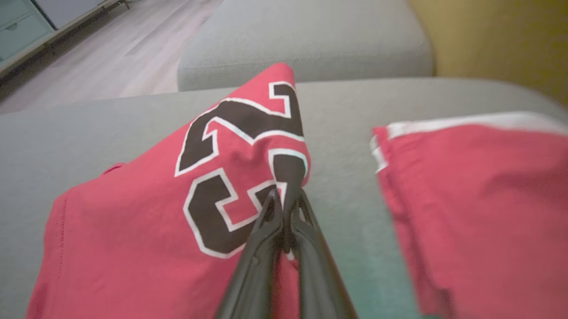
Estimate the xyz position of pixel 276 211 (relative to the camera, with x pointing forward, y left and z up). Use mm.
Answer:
(86, 3, -13)

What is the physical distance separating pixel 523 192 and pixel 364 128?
13.0cm

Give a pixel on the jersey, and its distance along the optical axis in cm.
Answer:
(133, 221), 12.1 cm

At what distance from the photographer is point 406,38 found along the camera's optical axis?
0.403m

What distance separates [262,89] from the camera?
110mm

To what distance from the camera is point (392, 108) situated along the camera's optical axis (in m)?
0.243

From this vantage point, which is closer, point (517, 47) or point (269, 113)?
point (269, 113)

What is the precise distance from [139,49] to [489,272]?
2.001 metres

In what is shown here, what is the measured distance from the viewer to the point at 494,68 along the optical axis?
1.108ft

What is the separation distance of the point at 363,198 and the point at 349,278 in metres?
0.062

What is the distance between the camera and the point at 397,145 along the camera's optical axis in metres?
0.174

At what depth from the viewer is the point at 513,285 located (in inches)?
4.02

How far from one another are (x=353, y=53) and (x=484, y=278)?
405 millimetres

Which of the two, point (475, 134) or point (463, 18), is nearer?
point (475, 134)

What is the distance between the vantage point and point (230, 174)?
3.97 inches

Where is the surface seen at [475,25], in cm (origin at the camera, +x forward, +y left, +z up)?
(32.4, -30.0, 23.9)

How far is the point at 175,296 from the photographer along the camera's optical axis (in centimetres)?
11.2

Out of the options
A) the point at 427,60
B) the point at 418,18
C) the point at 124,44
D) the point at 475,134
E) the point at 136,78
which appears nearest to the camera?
the point at 475,134
